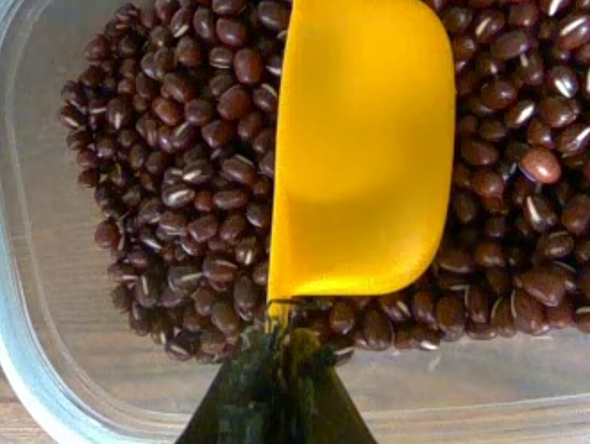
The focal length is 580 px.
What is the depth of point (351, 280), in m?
0.102
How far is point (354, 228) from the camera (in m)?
0.101
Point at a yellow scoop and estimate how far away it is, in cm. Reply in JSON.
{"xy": [367, 119], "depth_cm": 10.3}
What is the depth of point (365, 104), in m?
0.103
